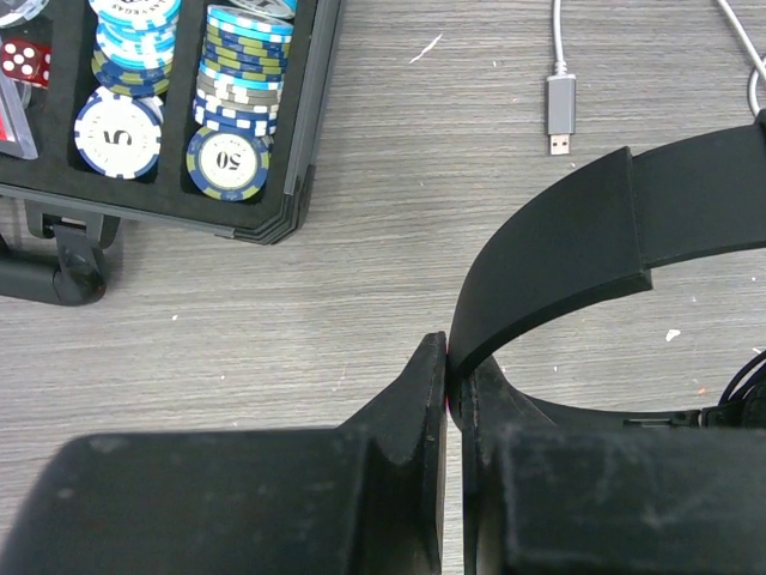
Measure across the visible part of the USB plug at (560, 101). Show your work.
Physical size ≈ 4.6 cm
Endpoints: (560, 74), (560, 153)
Size in the image = 153 - 74 = 79 px
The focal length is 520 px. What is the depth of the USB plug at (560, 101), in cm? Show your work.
Distance from the camera = focal length · physical size / size in the image = 520 · 4.6 / 79 = 30.3 cm
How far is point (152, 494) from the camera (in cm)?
3.2
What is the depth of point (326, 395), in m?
0.325
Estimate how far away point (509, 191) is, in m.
0.324
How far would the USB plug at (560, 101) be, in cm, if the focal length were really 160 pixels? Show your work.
Distance from the camera = focal length · physical size / size in the image = 160 · 4.6 / 79 = 9.3 cm
